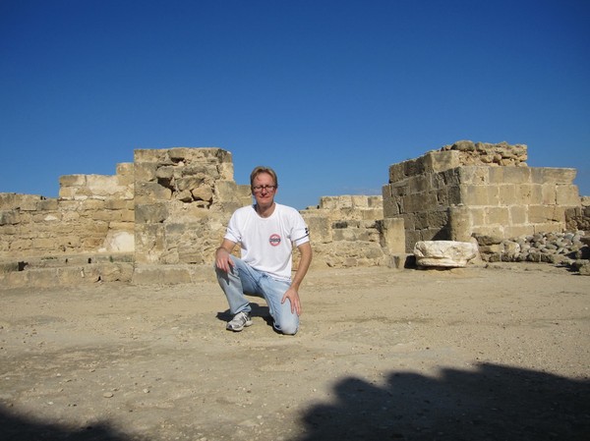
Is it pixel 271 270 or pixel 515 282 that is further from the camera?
pixel 515 282

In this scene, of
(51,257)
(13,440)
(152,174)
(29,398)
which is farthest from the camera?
(51,257)

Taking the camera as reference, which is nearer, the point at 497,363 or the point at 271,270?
the point at 497,363

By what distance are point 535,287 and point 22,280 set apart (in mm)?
7211

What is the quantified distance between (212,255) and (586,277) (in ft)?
18.2

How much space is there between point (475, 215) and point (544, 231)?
203 cm

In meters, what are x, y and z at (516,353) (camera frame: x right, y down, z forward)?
(1.41, 0.85, 3.04)

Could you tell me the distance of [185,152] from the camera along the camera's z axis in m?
8.72

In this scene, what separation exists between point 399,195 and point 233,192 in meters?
5.08

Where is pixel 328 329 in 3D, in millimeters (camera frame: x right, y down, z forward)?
(280, 900, 3932)

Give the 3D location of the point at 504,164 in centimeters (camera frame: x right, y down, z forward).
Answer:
(486, -130, 1103)

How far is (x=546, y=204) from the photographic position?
35.4ft

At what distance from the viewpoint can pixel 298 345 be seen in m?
3.43

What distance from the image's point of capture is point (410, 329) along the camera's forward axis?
3814mm

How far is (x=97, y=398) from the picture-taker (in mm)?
2391

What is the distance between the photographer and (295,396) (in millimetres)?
2365

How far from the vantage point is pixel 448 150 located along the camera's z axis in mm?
10781

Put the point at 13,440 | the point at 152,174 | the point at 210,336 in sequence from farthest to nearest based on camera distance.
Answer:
1. the point at 152,174
2. the point at 210,336
3. the point at 13,440

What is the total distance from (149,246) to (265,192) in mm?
4855

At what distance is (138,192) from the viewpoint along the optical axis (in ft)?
28.0

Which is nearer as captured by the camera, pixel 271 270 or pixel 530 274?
pixel 271 270

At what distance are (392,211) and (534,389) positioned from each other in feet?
33.1

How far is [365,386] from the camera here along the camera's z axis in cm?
249
